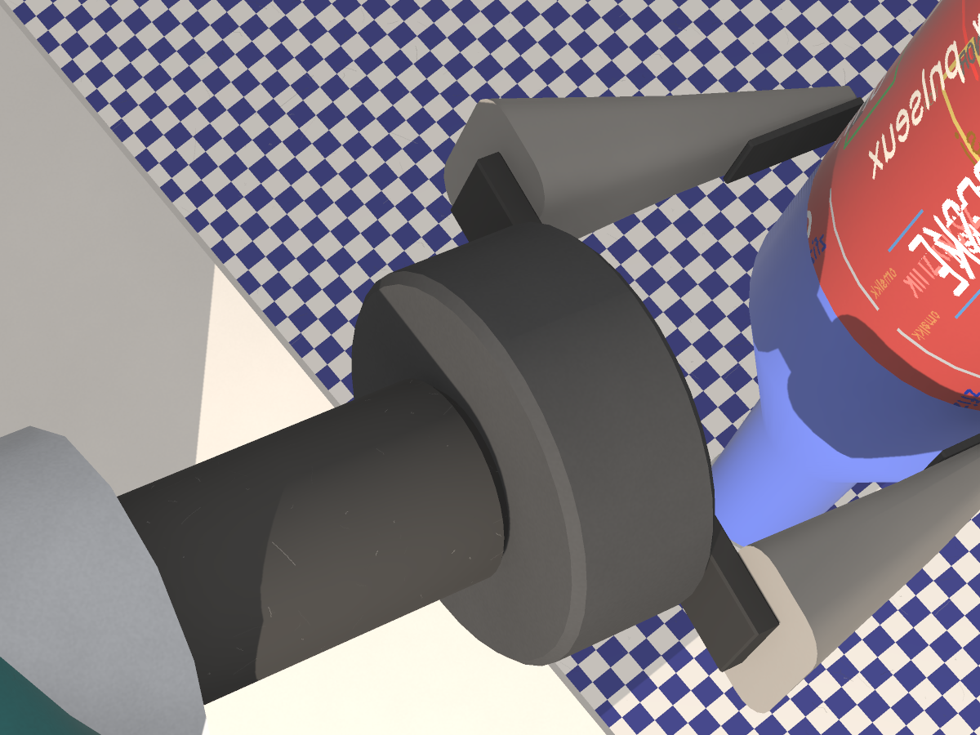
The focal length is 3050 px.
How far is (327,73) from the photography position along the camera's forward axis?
1782 millimetres

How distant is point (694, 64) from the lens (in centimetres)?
175.4

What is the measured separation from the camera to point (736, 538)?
2.501ft

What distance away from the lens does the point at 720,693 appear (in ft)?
5.374

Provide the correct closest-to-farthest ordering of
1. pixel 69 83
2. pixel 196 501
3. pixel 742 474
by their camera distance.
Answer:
1. pixel 196 501
2. pixel 742 474
3. pixel 69 83

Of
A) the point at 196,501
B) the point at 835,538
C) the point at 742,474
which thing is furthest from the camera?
the point at 742,474

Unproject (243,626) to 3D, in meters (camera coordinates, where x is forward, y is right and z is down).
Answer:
(0.556, -0.045, 0.047)

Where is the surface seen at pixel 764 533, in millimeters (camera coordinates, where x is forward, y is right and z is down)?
(755, 68, 41)

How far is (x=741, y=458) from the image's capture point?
2.430 feet

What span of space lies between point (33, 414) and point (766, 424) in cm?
26.7

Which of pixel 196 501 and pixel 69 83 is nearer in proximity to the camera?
pixel 196 501

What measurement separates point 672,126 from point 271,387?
0.278 metres

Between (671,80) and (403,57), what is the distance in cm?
15.8

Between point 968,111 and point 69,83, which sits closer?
point 968,111

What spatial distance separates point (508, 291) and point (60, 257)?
358mm

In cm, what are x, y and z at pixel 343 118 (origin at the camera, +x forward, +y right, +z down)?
(177.2, -8.5, -14.5)

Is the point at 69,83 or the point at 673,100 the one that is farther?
the point at 69,83

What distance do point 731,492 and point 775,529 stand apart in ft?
0.047

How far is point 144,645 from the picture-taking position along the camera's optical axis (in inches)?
20.77

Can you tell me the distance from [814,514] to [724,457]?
27mm

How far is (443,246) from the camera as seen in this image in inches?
68.47

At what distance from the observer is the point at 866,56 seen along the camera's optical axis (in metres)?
1.742

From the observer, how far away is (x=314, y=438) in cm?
57.4
